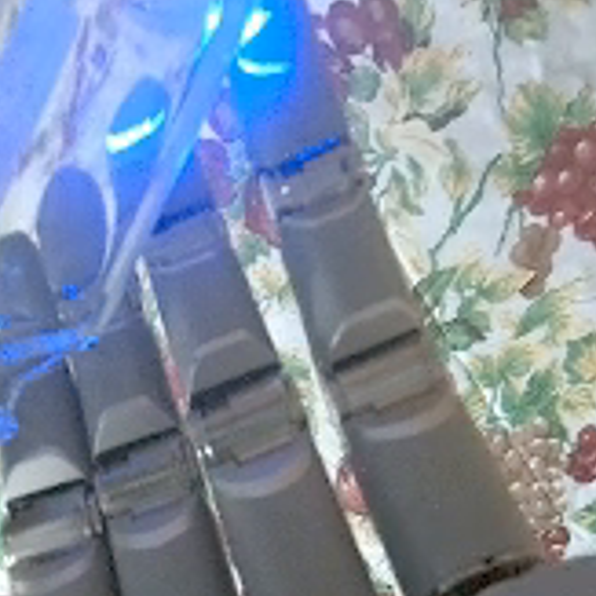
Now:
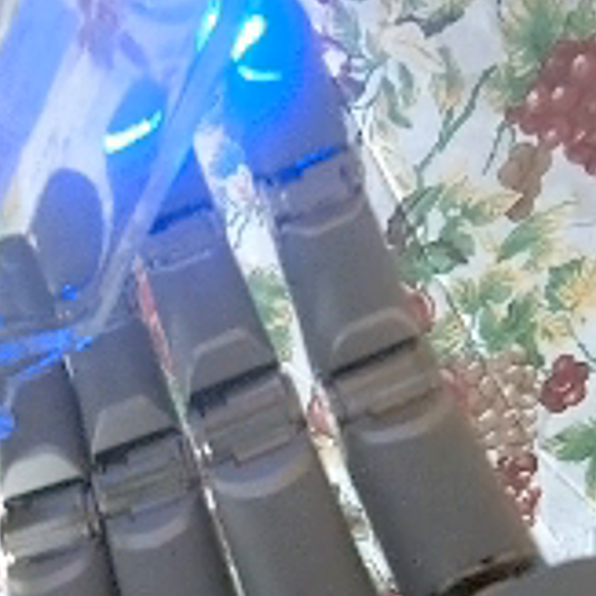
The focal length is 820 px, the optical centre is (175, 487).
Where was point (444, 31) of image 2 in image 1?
[449, 125]
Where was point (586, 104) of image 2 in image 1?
[591, 186]
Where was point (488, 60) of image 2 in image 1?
[493, 149]
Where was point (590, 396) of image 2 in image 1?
out of view
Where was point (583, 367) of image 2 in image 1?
out of view
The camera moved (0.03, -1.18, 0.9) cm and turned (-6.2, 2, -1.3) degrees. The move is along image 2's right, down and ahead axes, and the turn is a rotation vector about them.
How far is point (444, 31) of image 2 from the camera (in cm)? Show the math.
Same point in image 1: (449, 125)
Lens distortion: small, but non-square pixels can throw off triangulation
Depth ≈ 53.9 cm
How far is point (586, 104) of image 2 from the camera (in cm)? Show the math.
Same point in image 1: (591, 186)
Lens distortion: small, but non-square pixels can throw off triangulation
Depth ≈ 55.4 cm
